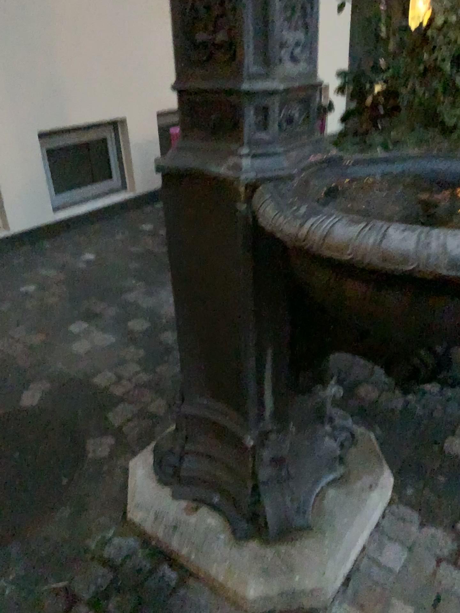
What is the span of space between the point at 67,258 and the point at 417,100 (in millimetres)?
2134

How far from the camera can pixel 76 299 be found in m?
2.69

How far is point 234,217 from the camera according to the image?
3.45 feet

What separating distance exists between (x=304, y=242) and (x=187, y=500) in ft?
3.07

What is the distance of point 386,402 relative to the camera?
1871 millimetres

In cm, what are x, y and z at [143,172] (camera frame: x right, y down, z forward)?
(-69, -104, 414)

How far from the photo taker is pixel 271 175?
3.19 feet

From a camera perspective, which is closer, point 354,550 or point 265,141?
point 265,141

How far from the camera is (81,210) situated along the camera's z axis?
12.1ft

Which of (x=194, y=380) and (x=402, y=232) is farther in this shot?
(x=194, y=380)

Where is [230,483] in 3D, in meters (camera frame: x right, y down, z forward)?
(0.00, 0.49, 1.35)

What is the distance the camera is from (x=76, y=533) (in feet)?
4.76

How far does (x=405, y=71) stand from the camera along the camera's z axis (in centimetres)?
258

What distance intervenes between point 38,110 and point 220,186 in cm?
266

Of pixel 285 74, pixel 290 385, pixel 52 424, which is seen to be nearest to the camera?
pixel 285 74

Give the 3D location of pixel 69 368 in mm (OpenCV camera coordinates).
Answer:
(-674, 291, 2143)

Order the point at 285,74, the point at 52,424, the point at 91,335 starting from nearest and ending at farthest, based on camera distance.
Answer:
the point at 285,74 < the point at 52,424 < the point at 91,335

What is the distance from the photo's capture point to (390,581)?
1.32m

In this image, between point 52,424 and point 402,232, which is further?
point 52,424

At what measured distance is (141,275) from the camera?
9.50ft

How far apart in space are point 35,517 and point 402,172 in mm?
1389

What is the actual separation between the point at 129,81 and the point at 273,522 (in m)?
3.35

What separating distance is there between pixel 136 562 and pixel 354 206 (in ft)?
3.55
